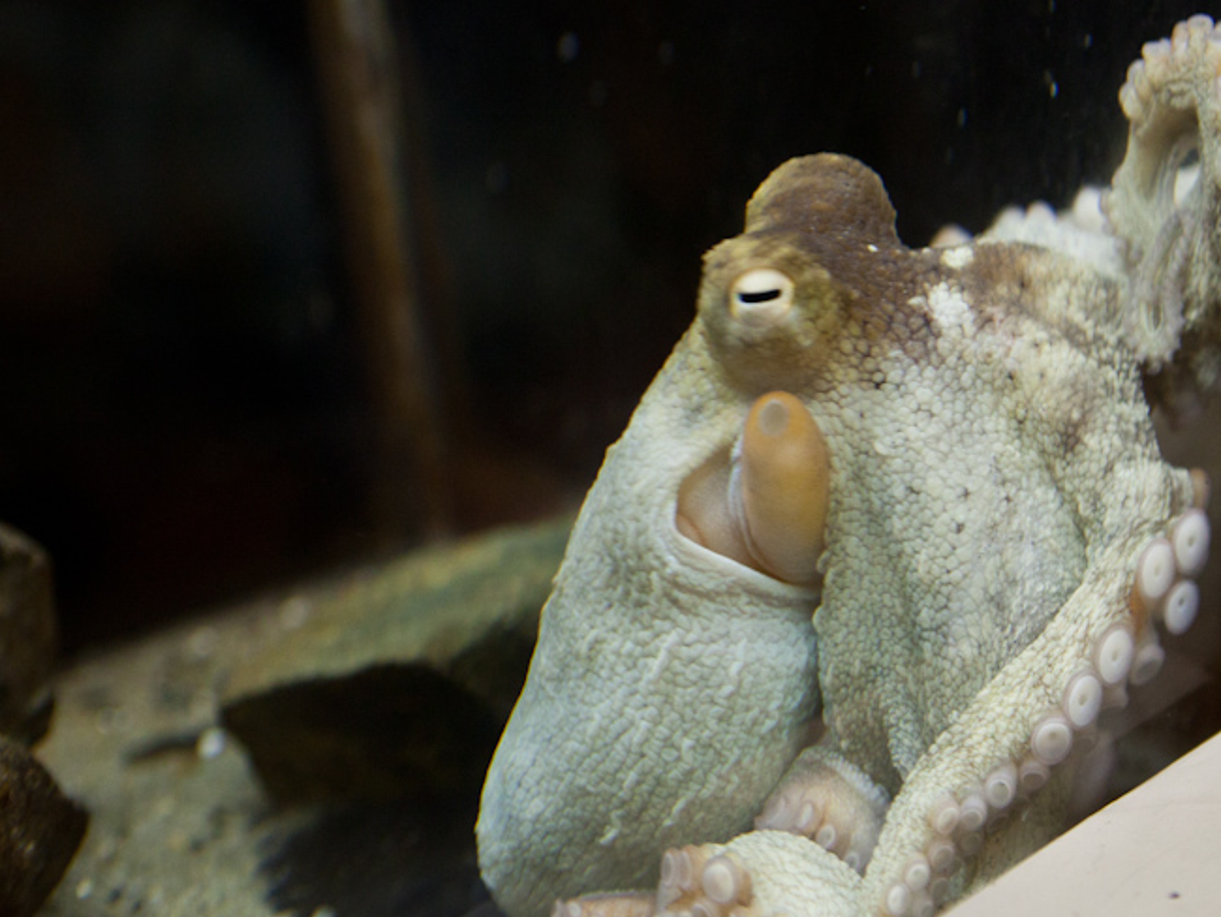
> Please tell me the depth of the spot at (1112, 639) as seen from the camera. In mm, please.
370 mm.
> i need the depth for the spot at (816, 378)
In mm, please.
401 mm.
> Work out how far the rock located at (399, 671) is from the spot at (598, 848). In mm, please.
168 mm.
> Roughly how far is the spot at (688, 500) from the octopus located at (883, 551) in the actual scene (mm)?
50 mm.
